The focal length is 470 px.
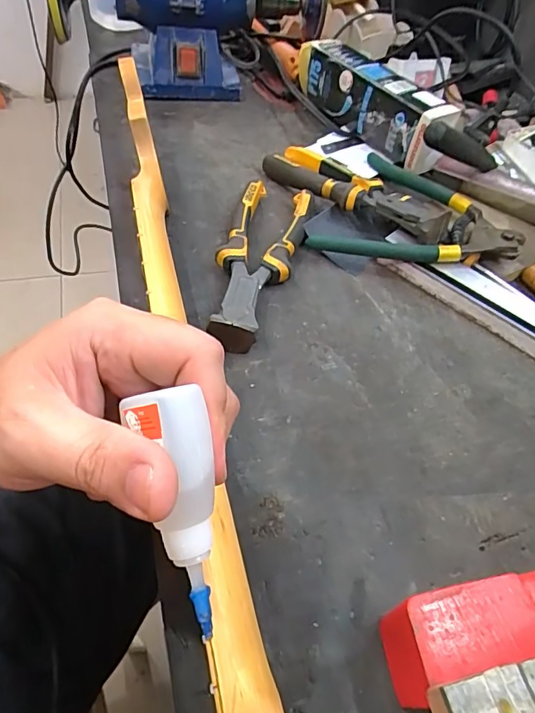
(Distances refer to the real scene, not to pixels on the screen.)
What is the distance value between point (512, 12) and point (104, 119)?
59.1cm

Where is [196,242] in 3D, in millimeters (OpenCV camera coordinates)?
(-66, -106, 440)

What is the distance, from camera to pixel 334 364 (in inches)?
14.40

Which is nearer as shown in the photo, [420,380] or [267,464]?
[267,464]

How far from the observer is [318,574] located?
10.63 inches

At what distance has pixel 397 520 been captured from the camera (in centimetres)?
29.3

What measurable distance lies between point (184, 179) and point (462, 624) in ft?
1.491

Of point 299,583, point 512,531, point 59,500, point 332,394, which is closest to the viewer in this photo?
point 299,583

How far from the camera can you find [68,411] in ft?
0.573

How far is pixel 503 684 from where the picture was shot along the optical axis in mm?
186

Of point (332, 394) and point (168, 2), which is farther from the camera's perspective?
point (168, 2)

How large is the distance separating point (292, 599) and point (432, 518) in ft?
0.334

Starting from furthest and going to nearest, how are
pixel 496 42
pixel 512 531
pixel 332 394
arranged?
pixel 496 42
pixel 332 394
pixel 512 531

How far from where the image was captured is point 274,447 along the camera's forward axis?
12.45 inches

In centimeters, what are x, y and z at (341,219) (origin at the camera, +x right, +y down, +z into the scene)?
(7.3, -13.6, 46.9)

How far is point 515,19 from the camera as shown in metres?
0.680

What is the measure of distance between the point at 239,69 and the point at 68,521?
600 mm

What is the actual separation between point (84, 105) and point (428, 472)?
2.157m

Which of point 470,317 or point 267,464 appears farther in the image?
point 470,317

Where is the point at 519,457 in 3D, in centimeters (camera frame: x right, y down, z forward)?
(17.5, 7.0, 33.0)

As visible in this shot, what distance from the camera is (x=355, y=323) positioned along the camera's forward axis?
1.292 feet

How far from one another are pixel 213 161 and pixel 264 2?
22.7 cm

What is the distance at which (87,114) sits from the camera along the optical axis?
197.5 centimetres
